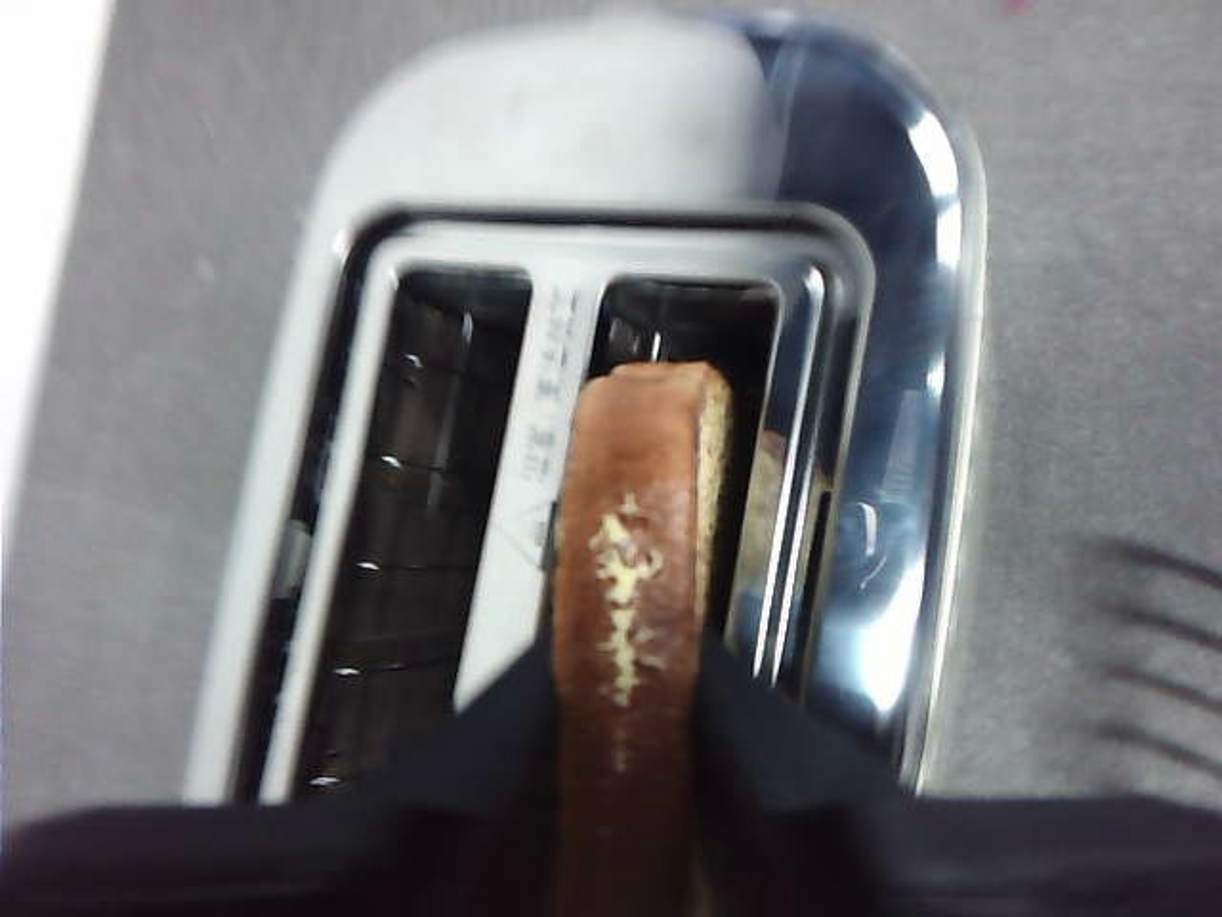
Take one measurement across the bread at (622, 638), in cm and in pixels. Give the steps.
Actual size ≈ 1.7 cm
Endpoints: (554, 633), (698, 645)
Size in the image = √((698 - 554)² + (645 - 633)²) = 144 px
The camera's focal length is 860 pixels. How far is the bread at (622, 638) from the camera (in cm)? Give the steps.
Depth = focal length × actual size / size in the image = 860 × 1.7 / 144 = 10.2 cm
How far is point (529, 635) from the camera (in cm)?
17.6
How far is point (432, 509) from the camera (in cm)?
22.2
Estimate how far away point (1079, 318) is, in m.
0.302
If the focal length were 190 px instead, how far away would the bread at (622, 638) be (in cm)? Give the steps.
Depth = focal length × actual size / size in the image = 190 × 1.7 / 144 = 2.2 cm
